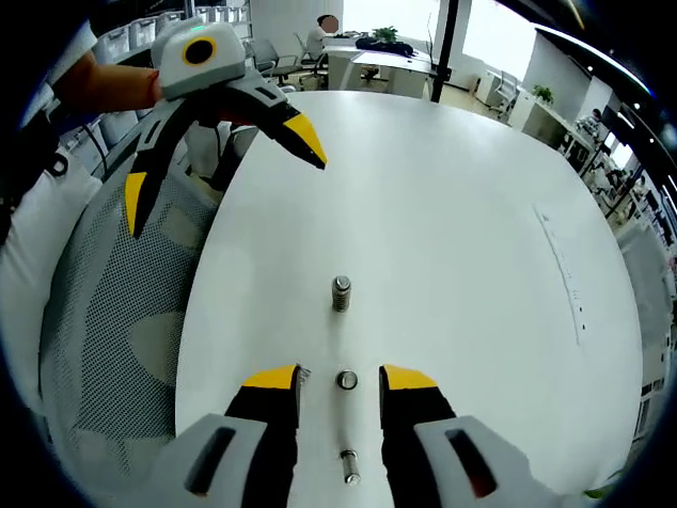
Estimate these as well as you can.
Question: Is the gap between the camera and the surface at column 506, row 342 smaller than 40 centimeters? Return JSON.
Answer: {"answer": true}

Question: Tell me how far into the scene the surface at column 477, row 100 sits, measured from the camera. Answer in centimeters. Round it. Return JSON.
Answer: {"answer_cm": 300}

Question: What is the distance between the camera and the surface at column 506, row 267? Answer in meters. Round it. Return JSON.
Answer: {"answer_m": 0.25}

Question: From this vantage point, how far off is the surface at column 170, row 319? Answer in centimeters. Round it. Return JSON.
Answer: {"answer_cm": 22}

